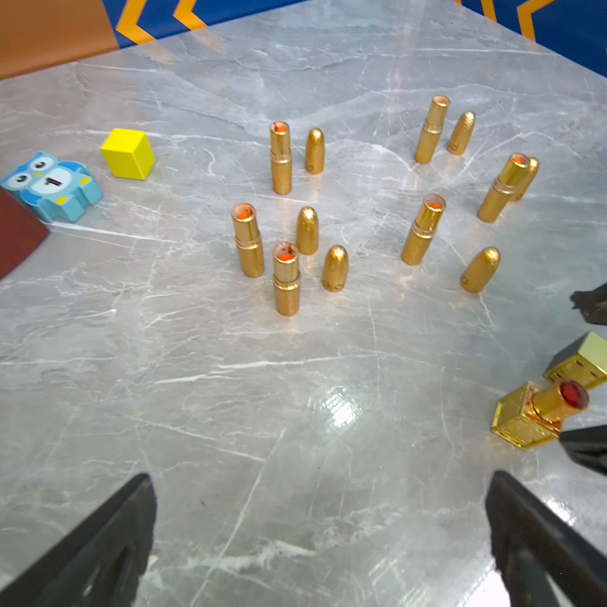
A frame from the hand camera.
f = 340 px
For the next grasp on the lipstick at (526, 420), shift left or shift right? -> right
